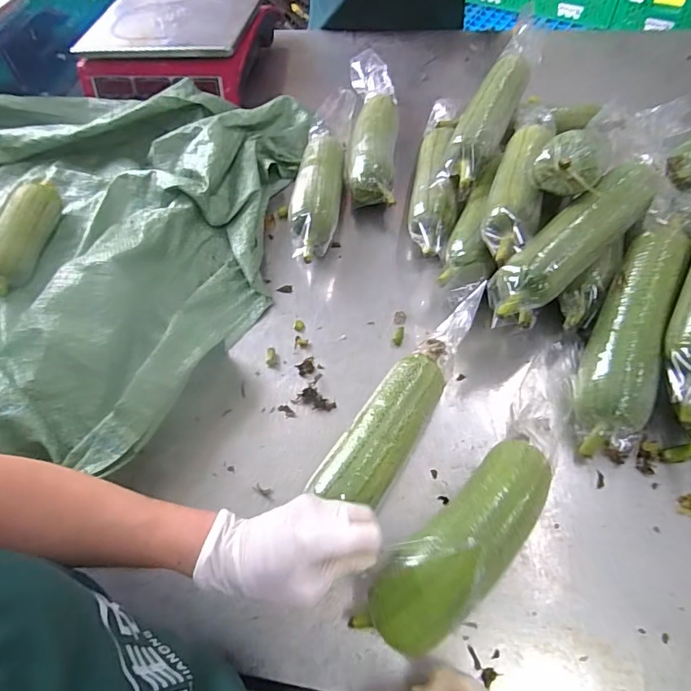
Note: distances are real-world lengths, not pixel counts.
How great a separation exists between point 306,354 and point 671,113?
66.1 cm

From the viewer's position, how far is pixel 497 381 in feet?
1.713

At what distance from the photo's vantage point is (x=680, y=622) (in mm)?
377

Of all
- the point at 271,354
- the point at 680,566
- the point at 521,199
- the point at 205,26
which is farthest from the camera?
the point at 205,26

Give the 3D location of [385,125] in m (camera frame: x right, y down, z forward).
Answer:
(0.062, -0.341, 0.708)

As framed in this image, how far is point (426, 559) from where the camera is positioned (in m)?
0.344

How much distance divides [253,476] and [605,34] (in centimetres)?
100.2

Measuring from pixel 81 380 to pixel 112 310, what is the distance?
8.4cm

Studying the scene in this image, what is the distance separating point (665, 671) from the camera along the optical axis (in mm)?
359

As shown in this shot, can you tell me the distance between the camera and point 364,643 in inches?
15.21

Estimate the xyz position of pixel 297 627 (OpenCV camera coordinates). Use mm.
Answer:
(-41, 244, 397)

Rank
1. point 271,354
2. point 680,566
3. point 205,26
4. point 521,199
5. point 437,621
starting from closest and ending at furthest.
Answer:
point 437,621, point 680,566, point 521,199, point 271,354, point 205,26

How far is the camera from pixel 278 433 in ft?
1.634

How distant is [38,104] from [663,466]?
1084mm

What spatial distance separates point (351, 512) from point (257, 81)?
3.128ft

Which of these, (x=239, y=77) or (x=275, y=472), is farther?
(x=239, y=77)

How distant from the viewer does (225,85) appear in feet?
2.540

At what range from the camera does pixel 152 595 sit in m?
0.421

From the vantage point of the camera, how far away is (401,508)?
1.447ft

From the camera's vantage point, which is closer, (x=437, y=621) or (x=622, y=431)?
(x=437, y=621)

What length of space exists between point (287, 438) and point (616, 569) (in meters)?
0.329

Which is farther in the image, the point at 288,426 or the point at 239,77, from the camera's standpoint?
the point at 239,77

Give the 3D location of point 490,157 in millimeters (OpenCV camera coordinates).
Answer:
(188, -243, 593)
